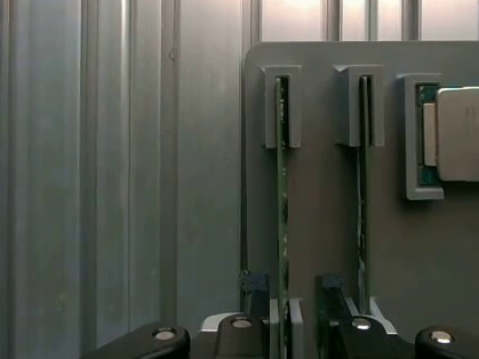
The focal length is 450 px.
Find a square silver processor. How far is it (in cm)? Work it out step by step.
Pixel: (478, 149)
Endpoints: (477, 87), (477, 181)
Size in the image = 181 - 87 = 94 px
Physical size ≈ 4.3 cm
Distance = focal length · physical size / size in the image = 450 · 4.3 / 94 = 20.6 cm
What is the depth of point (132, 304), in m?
0.22
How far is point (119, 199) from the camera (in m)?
0.22
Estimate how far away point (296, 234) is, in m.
0.21
